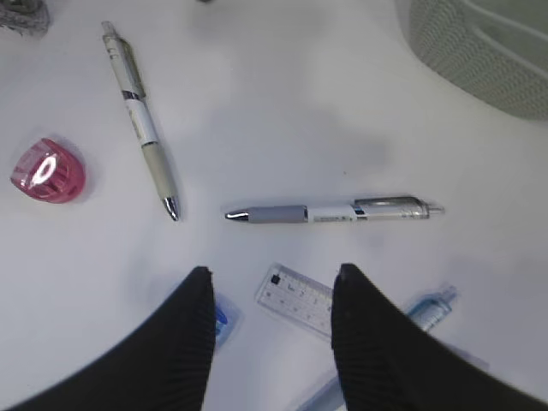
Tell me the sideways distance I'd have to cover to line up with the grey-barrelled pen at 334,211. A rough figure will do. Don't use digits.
Right five centimetres.

